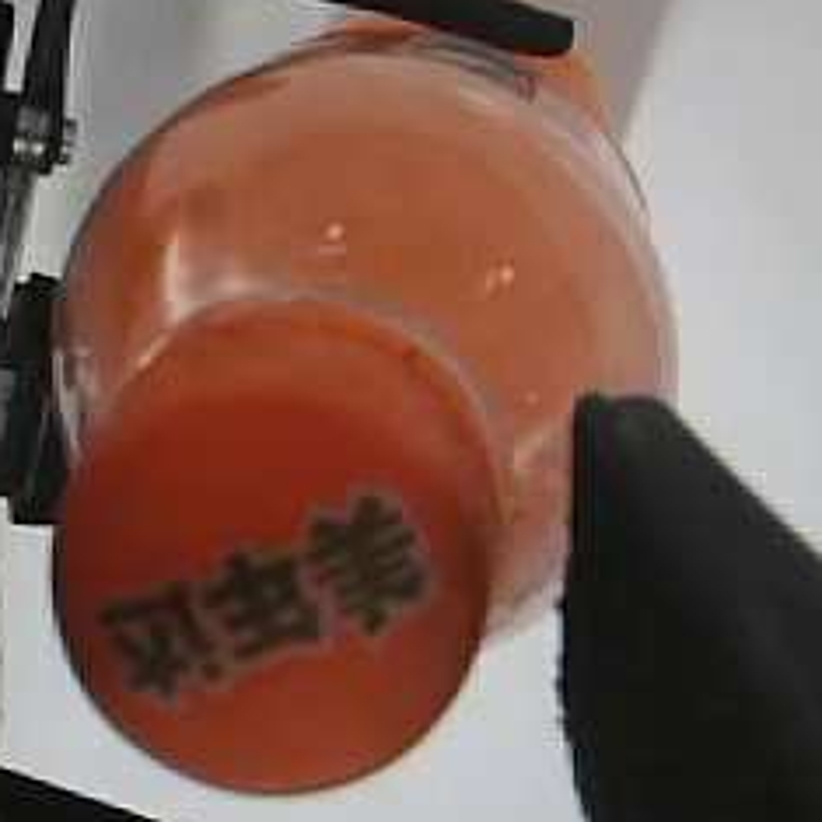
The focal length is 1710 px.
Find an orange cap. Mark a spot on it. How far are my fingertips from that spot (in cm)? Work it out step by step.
Where the fingertips would meet: pixel (281, 540), depth ≈ 12.1 cm
Orange cap: pixel (278, 505), depth ≈ 11.1 cm
Ahead = object depth - fingertip depth = 11.1 - 12.1 = -1.0 cm
Right of the fingertips ≈ 0.0 cm
Down from the fingertips ≈ -0.4 cm
Distance = sqrt(ahead^2 + right^2 + down^2) = sqrt((-1.0)^2 + 0.0^2 + (-0.4)^2) = 1.1 cm
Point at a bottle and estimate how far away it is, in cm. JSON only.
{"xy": [239, 417], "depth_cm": 11.1}
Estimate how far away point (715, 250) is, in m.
0.338
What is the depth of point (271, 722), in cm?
11.2
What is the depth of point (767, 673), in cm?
8.4
